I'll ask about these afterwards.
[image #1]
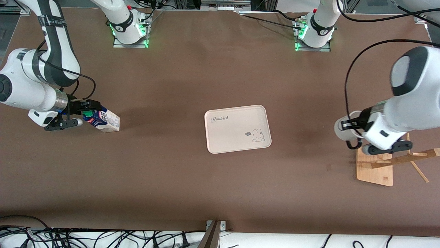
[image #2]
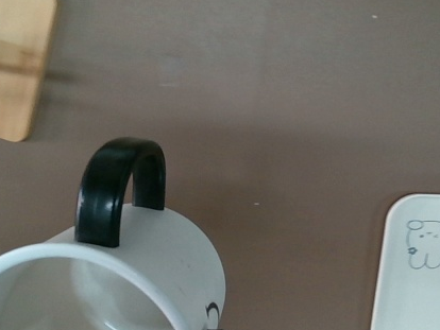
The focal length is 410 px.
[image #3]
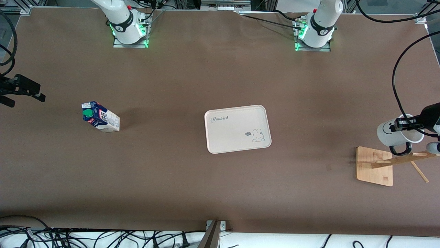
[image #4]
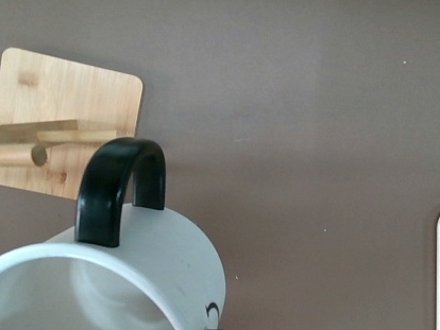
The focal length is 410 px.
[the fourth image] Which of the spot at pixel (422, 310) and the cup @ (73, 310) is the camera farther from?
the spot at pixel (422, 310)
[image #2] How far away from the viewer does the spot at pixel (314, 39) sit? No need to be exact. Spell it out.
four hundred thirty-three millimetres
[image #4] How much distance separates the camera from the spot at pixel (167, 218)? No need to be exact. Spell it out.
one hundred ninety millimetres
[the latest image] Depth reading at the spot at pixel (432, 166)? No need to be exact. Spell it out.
five hundred thirty-two millimetres
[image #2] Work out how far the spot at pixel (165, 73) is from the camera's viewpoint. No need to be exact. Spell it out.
four hundred forty-one millimetres
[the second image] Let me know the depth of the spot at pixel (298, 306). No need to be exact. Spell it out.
four hundred ninety-seven millimetres
